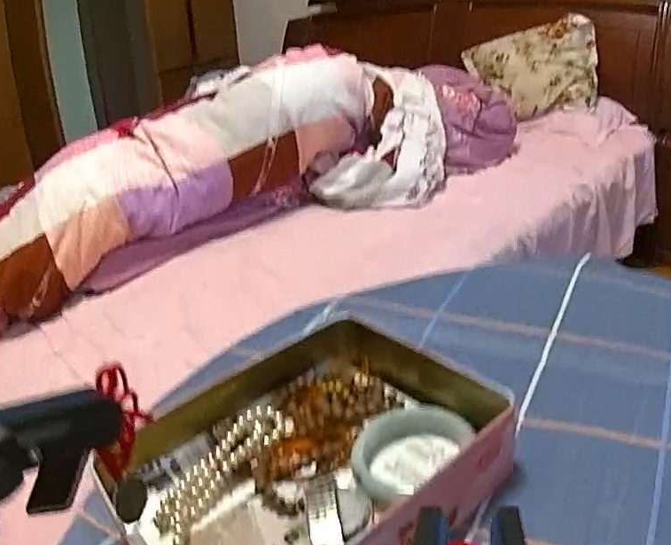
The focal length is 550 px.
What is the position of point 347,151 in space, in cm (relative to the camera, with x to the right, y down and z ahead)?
(1.8, -27.2, 120.4)

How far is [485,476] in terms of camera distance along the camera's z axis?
0.253 metres

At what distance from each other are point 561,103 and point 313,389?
5.023 ft

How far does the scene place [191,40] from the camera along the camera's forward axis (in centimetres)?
294.6

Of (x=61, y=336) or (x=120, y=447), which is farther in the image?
(x=61, y=336)

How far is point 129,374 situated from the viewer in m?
0.703

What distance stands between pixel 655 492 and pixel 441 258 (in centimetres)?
64.8

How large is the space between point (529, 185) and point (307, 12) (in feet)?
6.944

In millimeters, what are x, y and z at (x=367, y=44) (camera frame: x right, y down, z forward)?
(95, -1044, 2335)

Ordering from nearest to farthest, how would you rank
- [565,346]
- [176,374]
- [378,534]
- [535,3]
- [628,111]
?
[378,534] < [565,346] < [176,374] < [628,111] < [535,3]

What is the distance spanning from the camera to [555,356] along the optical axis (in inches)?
13.80

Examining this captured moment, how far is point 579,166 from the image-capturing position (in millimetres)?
1263

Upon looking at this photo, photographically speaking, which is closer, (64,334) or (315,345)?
(315,345)

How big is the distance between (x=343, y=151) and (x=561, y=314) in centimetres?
87.4

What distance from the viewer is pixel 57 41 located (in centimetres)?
300.0

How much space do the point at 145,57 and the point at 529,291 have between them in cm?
291.9

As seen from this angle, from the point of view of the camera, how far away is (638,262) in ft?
5.221

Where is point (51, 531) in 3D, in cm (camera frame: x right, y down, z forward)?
(-32.2, 24.9, 48.1)

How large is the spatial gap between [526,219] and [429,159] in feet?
0.838

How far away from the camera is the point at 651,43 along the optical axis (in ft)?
4.857

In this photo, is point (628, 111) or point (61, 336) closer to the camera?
point (61, 336)

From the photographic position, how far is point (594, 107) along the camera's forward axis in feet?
5.086

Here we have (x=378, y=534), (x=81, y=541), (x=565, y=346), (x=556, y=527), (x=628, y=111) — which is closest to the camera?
(x=378, y=534)
